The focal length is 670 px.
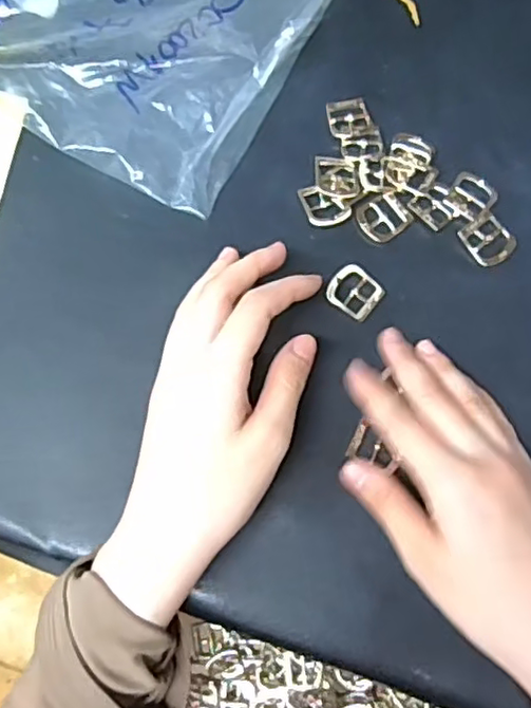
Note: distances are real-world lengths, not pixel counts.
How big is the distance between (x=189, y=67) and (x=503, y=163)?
0.192 metres

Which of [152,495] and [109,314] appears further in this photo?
[109,314]

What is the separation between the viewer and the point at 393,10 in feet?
1.377

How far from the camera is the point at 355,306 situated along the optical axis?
1.198ft

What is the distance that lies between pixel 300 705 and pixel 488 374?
10.30 inches

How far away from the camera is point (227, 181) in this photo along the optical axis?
0.387 meters

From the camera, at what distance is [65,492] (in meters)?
0.341

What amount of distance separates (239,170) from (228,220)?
1.36 inches

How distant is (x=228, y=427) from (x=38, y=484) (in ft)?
0.388

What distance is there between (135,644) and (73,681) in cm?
2.9

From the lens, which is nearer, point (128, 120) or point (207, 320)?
point (207, 320)

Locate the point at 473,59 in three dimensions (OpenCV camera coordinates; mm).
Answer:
(128, -180, 410)

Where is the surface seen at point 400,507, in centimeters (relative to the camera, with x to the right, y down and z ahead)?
(6.3, 7.2, 31.1)

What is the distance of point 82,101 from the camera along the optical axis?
381mm

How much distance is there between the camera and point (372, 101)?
402 millimetres

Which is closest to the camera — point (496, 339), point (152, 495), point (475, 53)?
point (152, 495)

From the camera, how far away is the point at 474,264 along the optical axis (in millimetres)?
371

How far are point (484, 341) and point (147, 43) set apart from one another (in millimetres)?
252

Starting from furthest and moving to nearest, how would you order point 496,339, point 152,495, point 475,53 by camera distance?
point 475,53, point 496,339, point 152,495

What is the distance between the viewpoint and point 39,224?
380mm

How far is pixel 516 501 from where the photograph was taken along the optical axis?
28.8 centimetres

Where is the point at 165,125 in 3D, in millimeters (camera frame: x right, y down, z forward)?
(-58, -131, 383)

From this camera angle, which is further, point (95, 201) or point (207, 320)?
point (95, 201)
